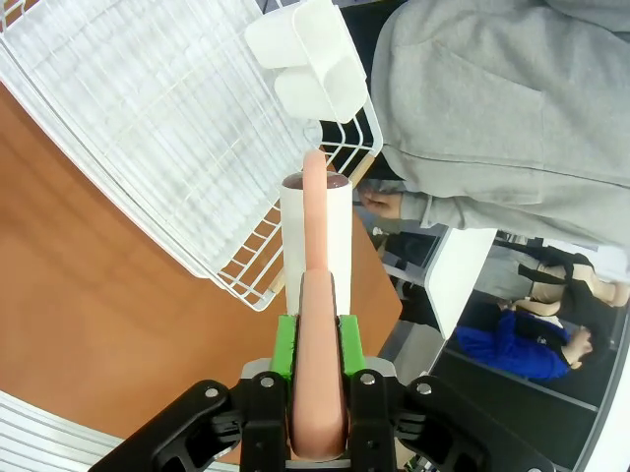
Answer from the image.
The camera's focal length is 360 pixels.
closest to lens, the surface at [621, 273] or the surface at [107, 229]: the surface at [107, 229]
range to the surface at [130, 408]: 44 cm
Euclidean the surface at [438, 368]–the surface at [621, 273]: 272 cm
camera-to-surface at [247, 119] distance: 48 cm
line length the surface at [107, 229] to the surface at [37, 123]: 15 cm
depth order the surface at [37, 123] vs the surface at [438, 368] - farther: the surface at [438, 368]
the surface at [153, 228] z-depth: 42 cm
